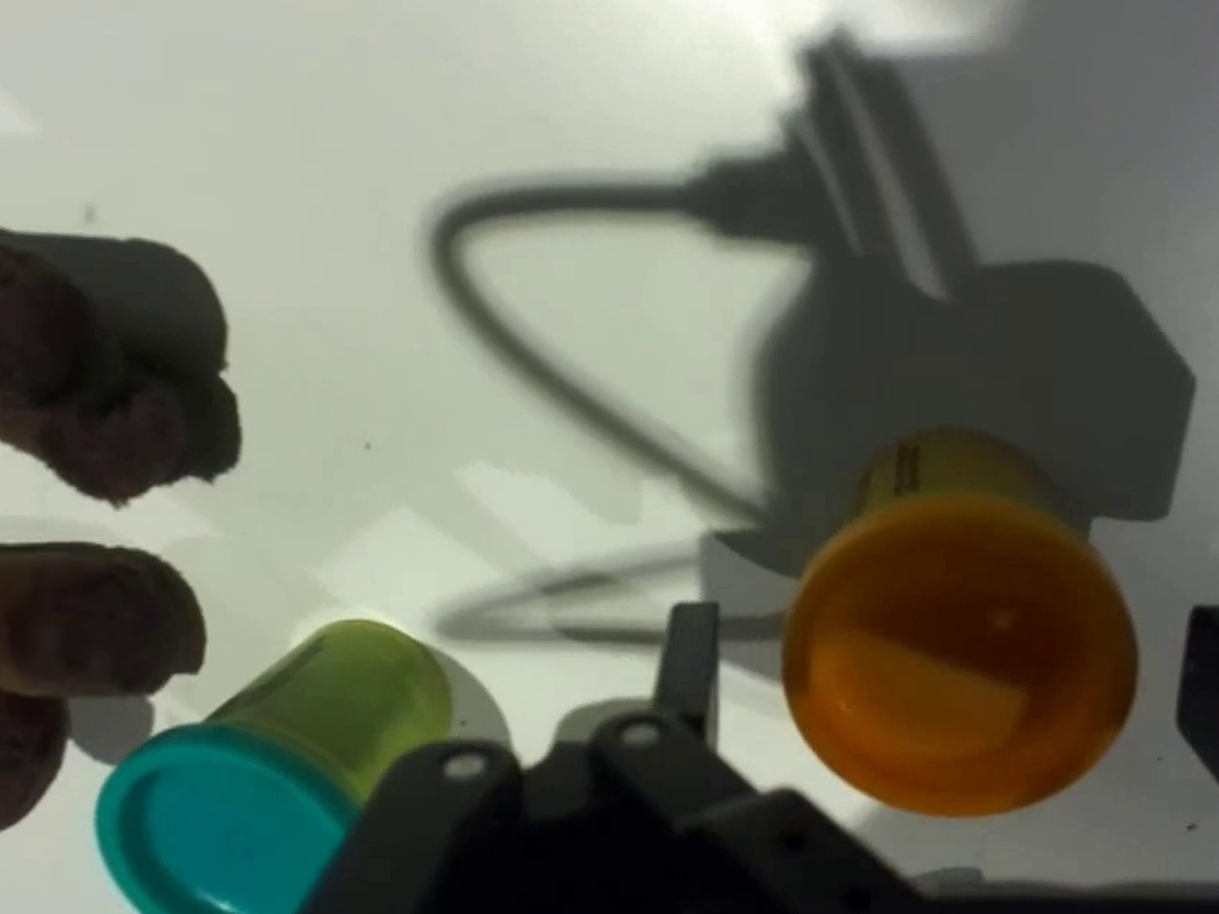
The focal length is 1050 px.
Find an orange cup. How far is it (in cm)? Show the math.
Position in the image: (957, 641)
Opposite edges: (823, 548), (1117, 732)
Apparent span = sqrt((1117 - 823)^2 + (732 - 548)^2) = 347 px
True span: about 5.1 cm
Depth = focal length * true span / apparent span = 1050 * 5.1 / 347 = 15.4 cm
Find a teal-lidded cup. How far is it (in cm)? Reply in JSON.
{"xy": [238, 791], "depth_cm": 18.7}
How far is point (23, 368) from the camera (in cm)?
17.1
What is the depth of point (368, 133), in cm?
18.6
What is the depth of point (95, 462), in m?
0.19
